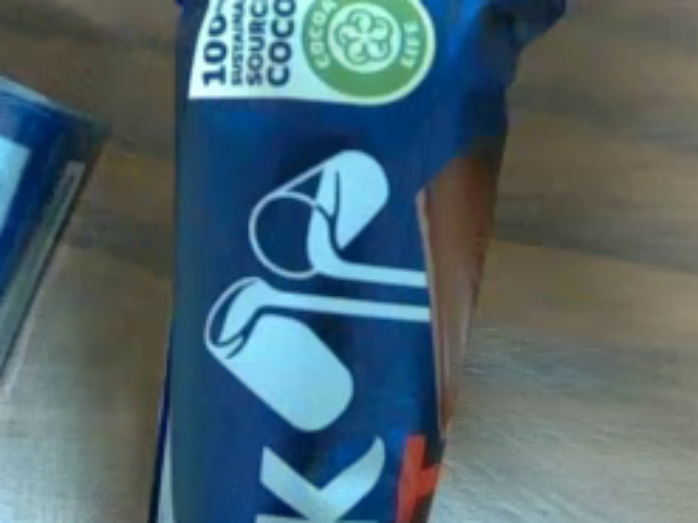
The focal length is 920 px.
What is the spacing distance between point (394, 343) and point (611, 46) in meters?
0.075

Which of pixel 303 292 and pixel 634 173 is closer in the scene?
pixel 303 292

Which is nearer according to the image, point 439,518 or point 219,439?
point 219,439

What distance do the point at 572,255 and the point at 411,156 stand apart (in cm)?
6.7

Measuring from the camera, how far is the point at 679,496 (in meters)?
0.129

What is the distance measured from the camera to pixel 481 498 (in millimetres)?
128

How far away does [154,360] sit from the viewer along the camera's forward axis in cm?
12.6

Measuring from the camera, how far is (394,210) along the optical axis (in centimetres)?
6.6

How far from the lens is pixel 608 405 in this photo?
12.8 centimetres

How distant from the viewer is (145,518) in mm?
127

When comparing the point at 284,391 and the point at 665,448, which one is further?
the point at 665,448

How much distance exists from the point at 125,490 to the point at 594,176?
7.8 centimetres

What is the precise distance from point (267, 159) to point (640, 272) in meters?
0.077

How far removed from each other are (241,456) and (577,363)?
7.2 centimetres

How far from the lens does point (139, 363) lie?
126mm

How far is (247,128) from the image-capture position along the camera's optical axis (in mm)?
65

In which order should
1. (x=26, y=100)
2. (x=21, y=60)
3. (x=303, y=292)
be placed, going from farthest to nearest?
(x=21, y=60), (x=26, y=100), (x=303, y=292)

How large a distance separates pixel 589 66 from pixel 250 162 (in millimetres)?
74

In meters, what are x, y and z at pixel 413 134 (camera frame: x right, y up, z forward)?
(0.004, 0.009, 0.066)

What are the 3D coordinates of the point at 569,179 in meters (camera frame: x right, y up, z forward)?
(0.029, 0.011, 0.126)

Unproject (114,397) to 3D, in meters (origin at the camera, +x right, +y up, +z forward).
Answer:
(-0.033, -0.019, 0.126)

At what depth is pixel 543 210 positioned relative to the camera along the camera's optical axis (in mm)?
127

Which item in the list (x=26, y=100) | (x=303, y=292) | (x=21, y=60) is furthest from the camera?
(x=21, y=60)
